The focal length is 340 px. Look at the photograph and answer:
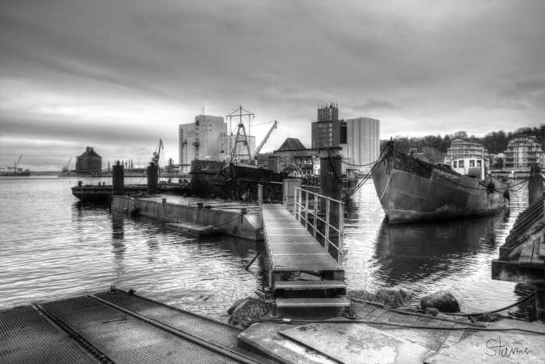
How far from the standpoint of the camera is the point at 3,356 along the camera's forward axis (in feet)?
14.8

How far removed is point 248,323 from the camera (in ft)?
17.8

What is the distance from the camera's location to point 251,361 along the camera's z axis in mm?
4086

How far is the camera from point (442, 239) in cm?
1812

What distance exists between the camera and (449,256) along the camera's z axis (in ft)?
46.3

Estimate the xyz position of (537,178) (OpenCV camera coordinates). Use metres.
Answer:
(17.29, -0.24, 22.34)

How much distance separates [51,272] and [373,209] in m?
31.5

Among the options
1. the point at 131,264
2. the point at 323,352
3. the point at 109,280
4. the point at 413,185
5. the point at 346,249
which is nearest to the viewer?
the point at 323,352

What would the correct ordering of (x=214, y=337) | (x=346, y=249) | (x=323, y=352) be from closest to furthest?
(x=323, y=352) → (x=214, y=337) → (x=346, y=249)

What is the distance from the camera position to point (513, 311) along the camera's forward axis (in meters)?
7.83

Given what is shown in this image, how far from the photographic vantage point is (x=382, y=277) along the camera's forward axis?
37.1 feet

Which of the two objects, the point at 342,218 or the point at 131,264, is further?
the point at 131,264

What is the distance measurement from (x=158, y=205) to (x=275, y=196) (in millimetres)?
15457

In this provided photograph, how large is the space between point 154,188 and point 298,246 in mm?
32156

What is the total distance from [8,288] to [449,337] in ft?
38.7

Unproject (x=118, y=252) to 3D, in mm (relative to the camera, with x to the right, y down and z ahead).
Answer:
(-6882, 3161, 15289)

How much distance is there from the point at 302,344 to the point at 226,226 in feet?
48.2

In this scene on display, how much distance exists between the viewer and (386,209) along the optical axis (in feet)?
74.6

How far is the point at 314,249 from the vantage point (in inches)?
315

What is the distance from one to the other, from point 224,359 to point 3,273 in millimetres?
11847

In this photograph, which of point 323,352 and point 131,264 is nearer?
point 323,352

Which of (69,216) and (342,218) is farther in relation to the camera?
(69,216)

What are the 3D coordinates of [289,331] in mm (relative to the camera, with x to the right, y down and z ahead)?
(220, 1984, 4551)
